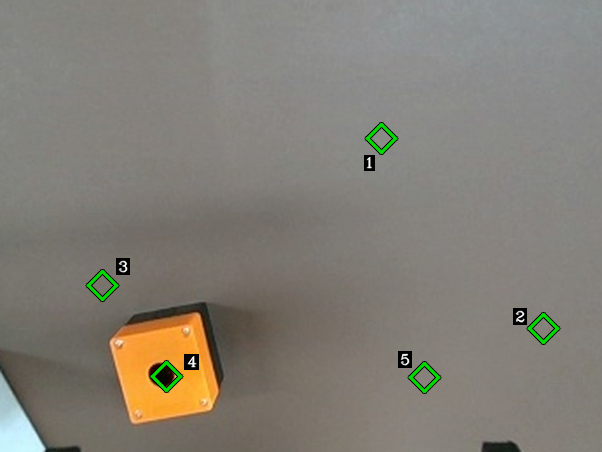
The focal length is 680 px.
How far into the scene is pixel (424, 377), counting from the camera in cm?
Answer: 62 cm
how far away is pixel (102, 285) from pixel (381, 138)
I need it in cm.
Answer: 28 cm
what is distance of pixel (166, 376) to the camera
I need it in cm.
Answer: 58 cm
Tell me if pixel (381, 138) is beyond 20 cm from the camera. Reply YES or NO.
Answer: YES
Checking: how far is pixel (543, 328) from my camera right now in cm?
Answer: 60 cm
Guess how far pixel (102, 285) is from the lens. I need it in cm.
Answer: 62 cm
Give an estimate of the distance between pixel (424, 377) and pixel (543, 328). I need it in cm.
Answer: 12 cm
